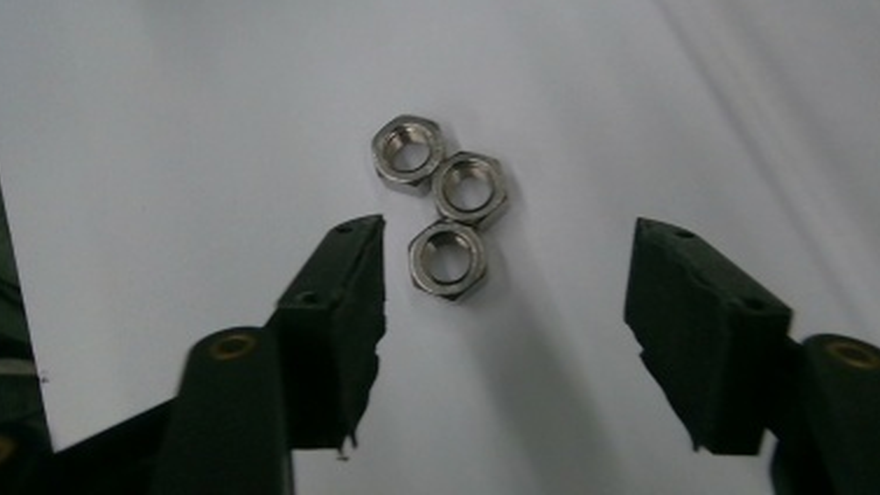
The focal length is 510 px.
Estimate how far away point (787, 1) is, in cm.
16.2
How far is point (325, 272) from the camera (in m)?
0.080
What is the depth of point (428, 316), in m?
0.151
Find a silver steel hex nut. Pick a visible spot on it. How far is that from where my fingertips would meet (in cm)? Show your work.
Where the fingertips would meet: at (496, 244), depth ~ 11.2 cm
Silver steel hex nut: at (444, 232), depth ~ 14.9 cm
Forward = object depth - fingertip depth = 14.9 - 11.2 = 3.7 cm
Right of the fingertips ~ -1.2 cm
Down from the fingertips ~ -0.1 cm
Straight-line distance = sqrt(forward**2 + right**2 + down**2) = sqrt(3.7**2 + (-1.2)**2 + (-0.1)**2) = 3.9 cm
